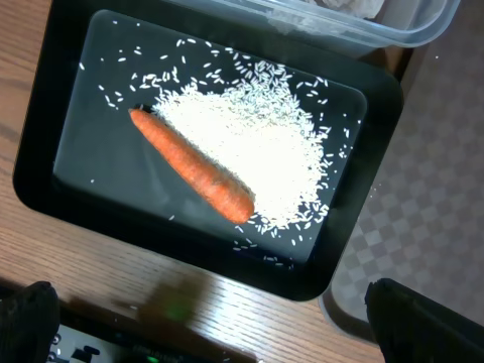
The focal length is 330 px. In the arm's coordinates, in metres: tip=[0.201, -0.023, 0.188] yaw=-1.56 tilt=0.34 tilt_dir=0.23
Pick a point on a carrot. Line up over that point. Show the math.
Carrot: at (218, 188)
Going straight down, the gripper lands at: (224, 198)
Gap right in the picture ≈ -0.005 m
Gap up in the picture ≈ 0.008 m
Picture right, in the arm's axes = (cos(yaw), sin(yaw)) = (cos(-1.56), sin(-1.56)) = (0.011, -1.000)
Picture up, in the arm's axes = (-sin(yaw), cos(yaw)) = (1.000, 0.011)
Move = gap right × picture right + gap up × picture up = -0.005 × (0.011, -1.000) + 0.008 × (1.000, 0.011) = (0.008, 0.005) m
New position = tip + move = (0.201, -0.023) + (0.008, 0.005) = (0.209, -0.018) m
Distance to move = √(0.008² + 0.005²) = 0.009 m
Already lined up (within 0.02 m)? 0.009 < 0.02, so yes
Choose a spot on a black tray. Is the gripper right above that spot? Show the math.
Black tray: at (83, 146)
Going straight down, the gripper lands at: (224, 198)
Gap right in the picture ≈ -0.130 m
Gap up in the picture ≈ 0.038 m
Picture right, in the arm's axes = (cos(yaw), sin(yaw)) = (cos(-1.56), sin(-1.56)) = (0.011, -1.000)
Picture up, in the arm's axes = (-sin(yaw), cos(yaw)) = (1.000, 0.011)
Move = gap right × picture right + gap up × picture up = -0.130 × (0.011, -1.000) + 0.038 × (1.000, 0.011) = (0.037, 0.130) m
New position = tip + move = (0.201, -0.023) + (0.037, 0.130) = (0.238, 0.107) m
Distance to move = √(0.037² + 0.130²) = 0.135 m
Lined up (within 0.02 m)? 0.135 ≥ 0.02, so no
